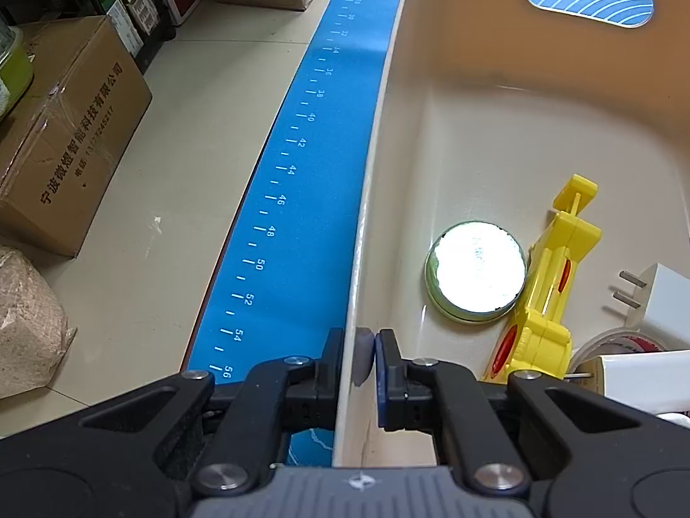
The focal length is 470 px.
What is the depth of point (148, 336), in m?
0.693
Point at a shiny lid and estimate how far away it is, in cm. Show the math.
Location: (476, 279)
Edge pixels: (464, 321), (485, 222)
Size in pixels = √((485 - 464)² + (321 - 222)²) = 101 px
Physical size ≈ 4.9 cm
Distance = focal length × physical size / size in pixels = 470 × 4.9 / 101 = 22.8 cm
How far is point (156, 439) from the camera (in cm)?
6.3
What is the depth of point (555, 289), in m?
0.195
